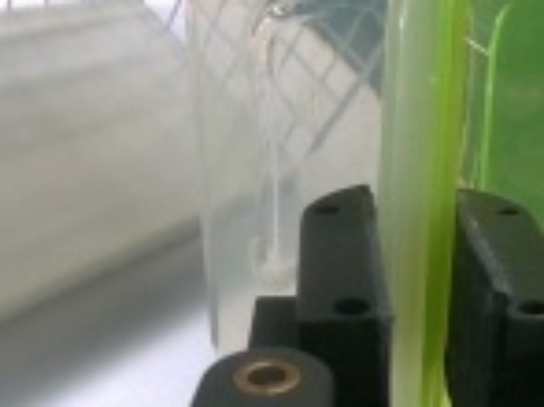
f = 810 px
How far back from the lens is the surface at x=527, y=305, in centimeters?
8.1

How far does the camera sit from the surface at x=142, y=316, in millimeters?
365

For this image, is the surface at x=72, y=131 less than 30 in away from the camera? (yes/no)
Yes

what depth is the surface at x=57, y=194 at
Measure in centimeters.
37.3

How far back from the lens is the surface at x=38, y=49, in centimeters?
43.5

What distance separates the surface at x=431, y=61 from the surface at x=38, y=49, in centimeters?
36.9

